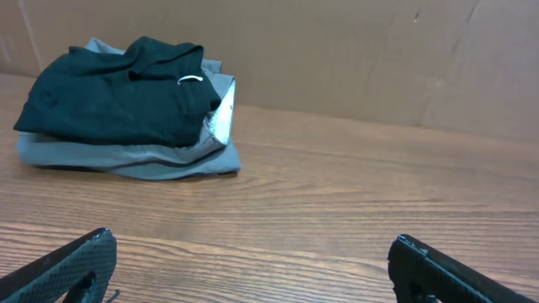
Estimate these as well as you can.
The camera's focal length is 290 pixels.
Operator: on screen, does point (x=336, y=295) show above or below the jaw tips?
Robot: below
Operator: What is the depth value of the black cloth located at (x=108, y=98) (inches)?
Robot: 13.7 in
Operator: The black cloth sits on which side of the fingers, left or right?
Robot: left
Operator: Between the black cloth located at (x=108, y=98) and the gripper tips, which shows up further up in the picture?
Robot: the black cloth located at (x=108, y=98)
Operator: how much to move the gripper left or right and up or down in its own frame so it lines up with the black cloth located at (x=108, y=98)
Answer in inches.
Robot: left: 7.0 in, then down: 1.3 in
